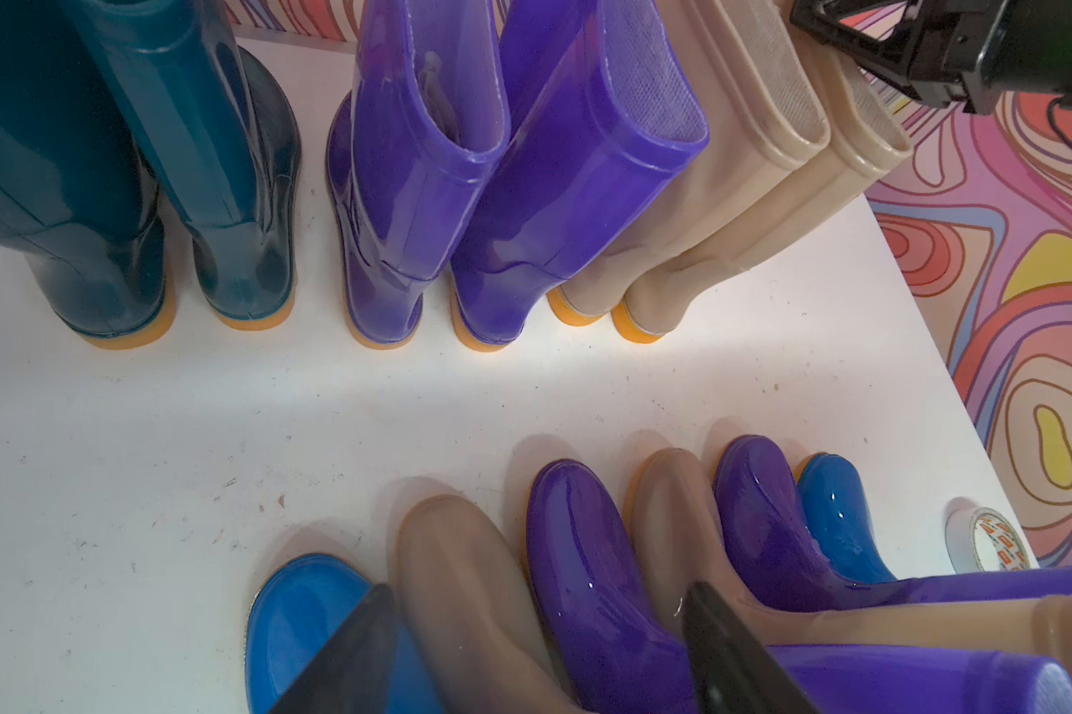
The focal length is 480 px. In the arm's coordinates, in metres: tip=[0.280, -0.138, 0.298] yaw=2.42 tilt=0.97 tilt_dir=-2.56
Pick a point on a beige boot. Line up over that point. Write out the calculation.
Beige boot: at (459, 580)
Going straight down, the gripper lands at: (390, 595)
Error right in the picture ≈ 0.036 m
Error up in the picture ≈ 0.008 m
Picture right, in the arm's axes = (cos(yaw), sin(yaw)) = (cos(2.42), sin(2.42)) = (-0.751, 0.661)
Picture up, in the arm's axes = (-sin(yaw), cos(yaw)) = (-0.661, -0.751)
Move = error right · picture right + error up · picture up = 0.036 · (-0.751, 0.661) + 0.008 · (-0.661, -0.751) = (-0.032, 0.018) m
Target = tip + move = (0.280, -0.138) + (-0.032, 0.018) = (0.248, -0.120) m
Distance to move = √((-0.032)² + 0.018²) = 0.037 m
Lined up before moving (within 0.02 m)? 0.037 ≥ 0.02, so no
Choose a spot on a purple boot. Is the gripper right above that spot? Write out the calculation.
Purple boot: at (420, 125)
Going straight down, the gripper lands at: (390, 595)
Error right in the picture ≈ -0.034 m, ignoring height (the point only appears right of the landing spot because of the viewpoint)
Error up in the picture ≈ 0.131 m
Picture right, in the arm's axes = (cos(yaw), sin(yaw)) = (cos(2.42), sin(2.42)) = (-0.751, 0.661)
Picture up, in the arm's axes = (-sin(yaw), cos(yaw)) = (-0.661, -0.751)
Move = error right · picture right + error up · picture up = -0.034 · (-0.751, 0.661) + 0.131 · (-0.661, -0.751) = (-0.061, -0.121) m
Target = tip + move = (0.280, -0.138) + (-0.061, -0.121) = (0.219, -0.259) m
Distance to move = √((-0.061)² + (-0.121)²) = 0.136 m
Lined up (within 0.02 m)? 0.136 ≥ 0.02, so no
